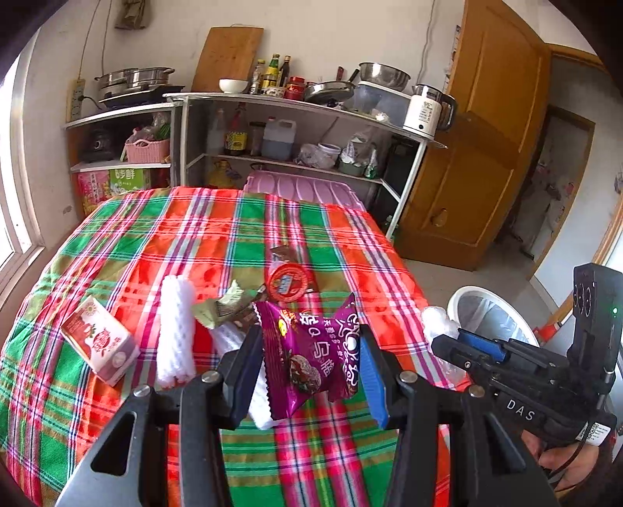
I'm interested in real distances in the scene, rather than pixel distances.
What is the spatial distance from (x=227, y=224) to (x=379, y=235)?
278mm

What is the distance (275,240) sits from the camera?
358mm

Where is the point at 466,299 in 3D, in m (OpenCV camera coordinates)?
(0.296, 0.058, 0.375)

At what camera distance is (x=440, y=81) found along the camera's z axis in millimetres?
946

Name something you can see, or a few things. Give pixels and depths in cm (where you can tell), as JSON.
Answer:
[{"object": "purple snack wrapper", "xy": [312, 351], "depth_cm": 10.8}, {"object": "red lid", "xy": [287, 281], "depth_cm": 25.6}, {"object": "plaid tablecloth", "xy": [156, 233], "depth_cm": 31.2}, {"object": "milk carton", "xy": [99, 343]}]

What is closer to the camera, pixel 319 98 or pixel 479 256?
pixel 319 98

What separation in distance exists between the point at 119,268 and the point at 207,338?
0.551ft

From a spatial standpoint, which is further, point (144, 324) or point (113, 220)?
point (113, 220)

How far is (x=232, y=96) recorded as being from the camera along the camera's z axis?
0.687 metres

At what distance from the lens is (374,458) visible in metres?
0.147

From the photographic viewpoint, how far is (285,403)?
0.313 ft

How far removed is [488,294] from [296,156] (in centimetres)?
108.9

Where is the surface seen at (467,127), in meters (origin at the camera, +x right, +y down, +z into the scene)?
(0.808, -0.716, 0.860)

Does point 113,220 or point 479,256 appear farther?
point 479,256

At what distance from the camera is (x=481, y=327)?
15.69 inches

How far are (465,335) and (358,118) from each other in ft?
3.178

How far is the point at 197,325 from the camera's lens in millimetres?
212

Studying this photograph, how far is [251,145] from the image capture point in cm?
109.7
